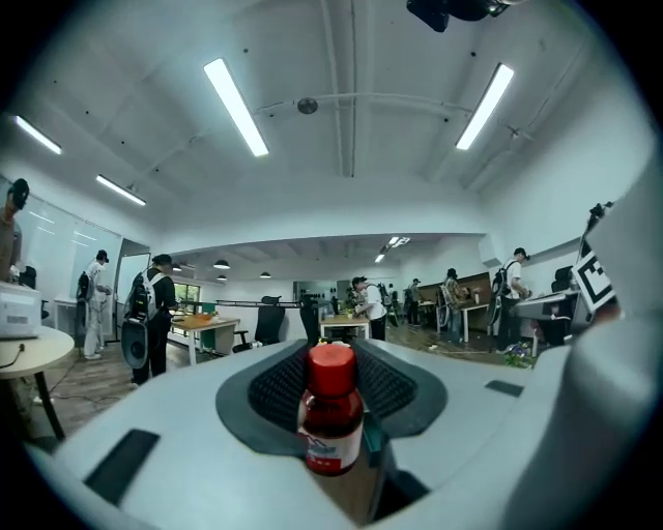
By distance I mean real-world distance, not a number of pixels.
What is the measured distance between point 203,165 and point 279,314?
328.6 centimetres

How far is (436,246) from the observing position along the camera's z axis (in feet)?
15.381

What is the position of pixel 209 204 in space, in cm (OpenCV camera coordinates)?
(-283.3, -143.4, 300.6)

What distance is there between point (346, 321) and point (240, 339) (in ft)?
5.983

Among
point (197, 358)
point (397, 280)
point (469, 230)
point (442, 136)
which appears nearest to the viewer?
point (442, 136)

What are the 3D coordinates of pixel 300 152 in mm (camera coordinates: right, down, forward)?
(-529, -2021, 2423)

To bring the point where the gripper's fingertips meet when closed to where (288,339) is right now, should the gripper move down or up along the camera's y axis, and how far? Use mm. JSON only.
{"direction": "down", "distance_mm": 1092}

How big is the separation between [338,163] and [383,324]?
3.118m

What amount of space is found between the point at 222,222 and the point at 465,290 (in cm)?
593.4

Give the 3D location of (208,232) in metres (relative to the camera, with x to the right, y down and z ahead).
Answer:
(-2.648, -0.720, 2.871)

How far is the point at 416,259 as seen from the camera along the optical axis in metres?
5.546

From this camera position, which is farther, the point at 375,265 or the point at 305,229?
the point at 375,265

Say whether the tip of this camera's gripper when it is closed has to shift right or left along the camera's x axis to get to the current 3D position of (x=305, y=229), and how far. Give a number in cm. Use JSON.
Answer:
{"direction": "left", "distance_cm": 45.3}

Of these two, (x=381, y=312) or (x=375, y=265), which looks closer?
(x=381, y=312)

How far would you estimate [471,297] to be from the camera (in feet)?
10.180

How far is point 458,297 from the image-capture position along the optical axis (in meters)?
3.009

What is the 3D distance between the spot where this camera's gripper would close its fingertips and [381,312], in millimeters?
2778

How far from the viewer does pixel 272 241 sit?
107.80 inches

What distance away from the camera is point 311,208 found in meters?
2.747

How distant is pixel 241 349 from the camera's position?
69.08 inches

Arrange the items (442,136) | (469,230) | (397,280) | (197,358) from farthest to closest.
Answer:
(397,280) → (469,230) → (197,358) → (442,136)

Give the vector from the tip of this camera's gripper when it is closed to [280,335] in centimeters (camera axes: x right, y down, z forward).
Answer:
(-79.4, 105.2, 215.5)

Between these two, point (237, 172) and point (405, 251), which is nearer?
point (237, 172)

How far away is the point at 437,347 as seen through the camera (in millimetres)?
2642

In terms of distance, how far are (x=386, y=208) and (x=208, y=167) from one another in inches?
143.41

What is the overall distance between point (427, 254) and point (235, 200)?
6147 mm

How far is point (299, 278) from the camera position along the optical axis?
5.523 m
